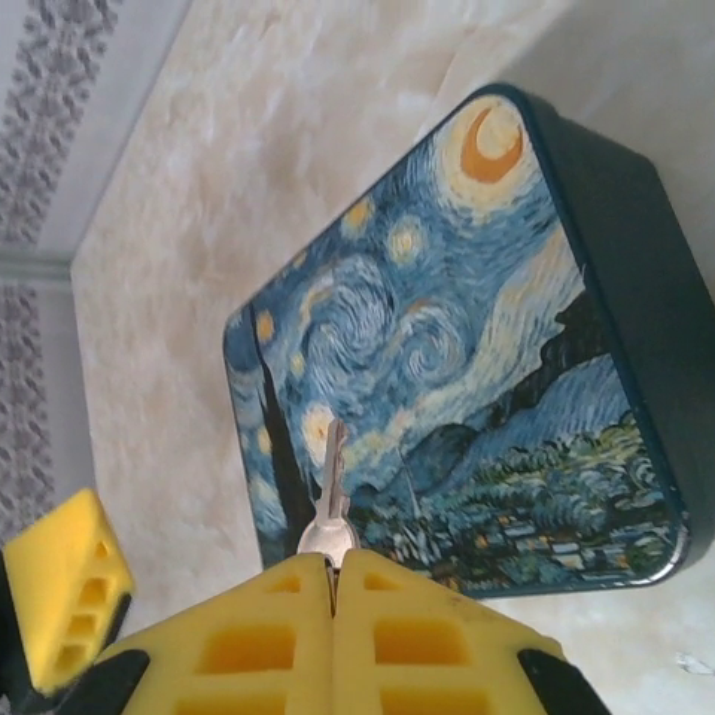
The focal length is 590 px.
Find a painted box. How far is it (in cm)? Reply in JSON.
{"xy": [502, 319], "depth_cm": 15.0}
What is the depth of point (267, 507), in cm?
24.3
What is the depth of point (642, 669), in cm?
19.5
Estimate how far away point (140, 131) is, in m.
0.57
